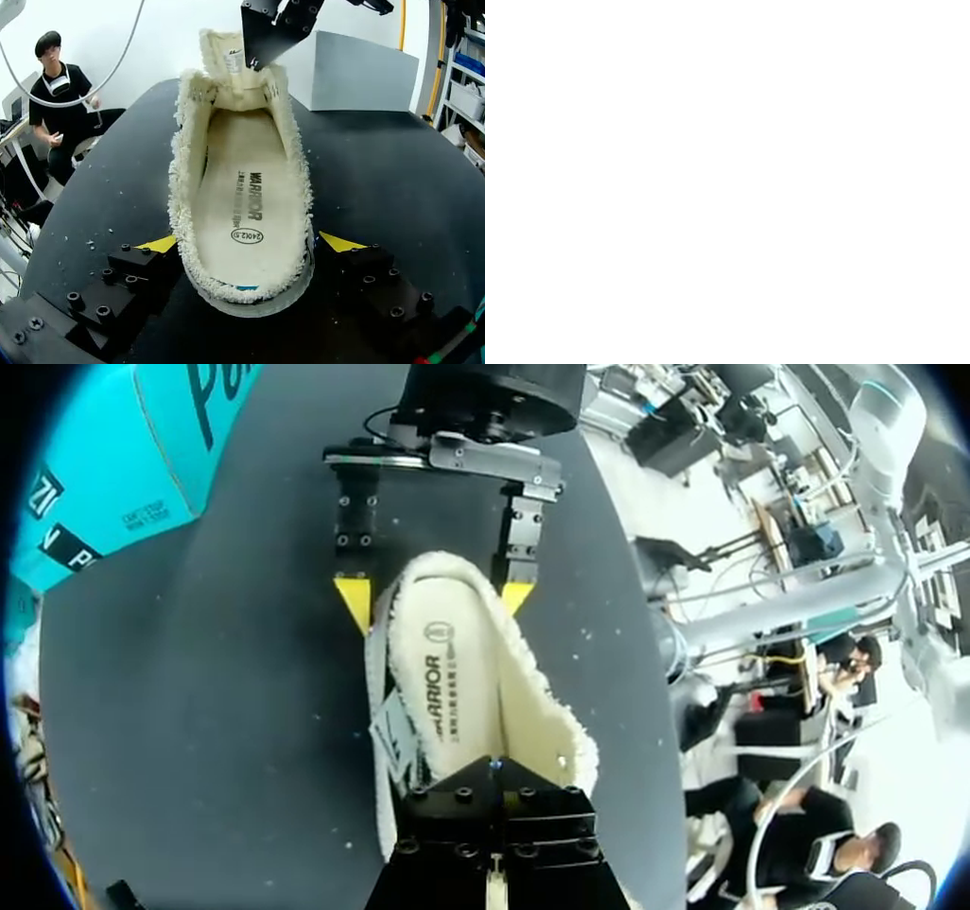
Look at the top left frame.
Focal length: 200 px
| the surface at (386, 42) camera range | 90 centimetres |
| the surface at (400, 191) depth (from camera) | 16 centimetres |
| nearer the camera, the surface at (361, 144) or the surface at (168, 89) | The surface at (361, 144) |
| depth to the surface at (377, 116) | 30 centimetres |
| the surface at (347, 216) depth estimate | 15 centimetres |
| the surface at (140, 87) distance from lens | 120 centimetres |
| spatial distance the surface at (140, 87) to the surface at (377, 116) | 146 centimetres |
